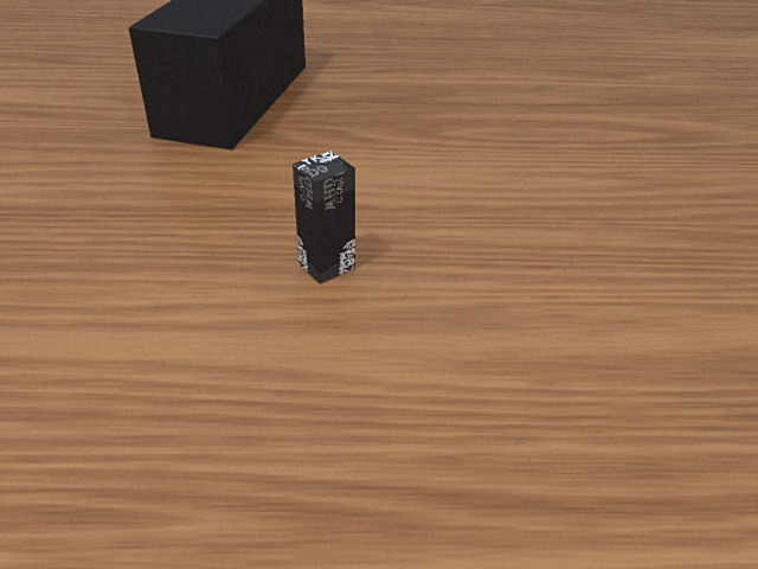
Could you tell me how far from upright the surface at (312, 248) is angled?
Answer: Around 0 deg
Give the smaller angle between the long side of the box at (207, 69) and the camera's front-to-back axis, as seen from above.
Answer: Around 14 deg
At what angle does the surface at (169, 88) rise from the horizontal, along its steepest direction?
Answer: Around 90 deg
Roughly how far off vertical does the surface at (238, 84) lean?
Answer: Around 0 deg
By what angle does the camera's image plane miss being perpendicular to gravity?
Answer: Around 51 deg
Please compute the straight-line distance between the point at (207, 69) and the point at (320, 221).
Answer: Around 13.7 cm
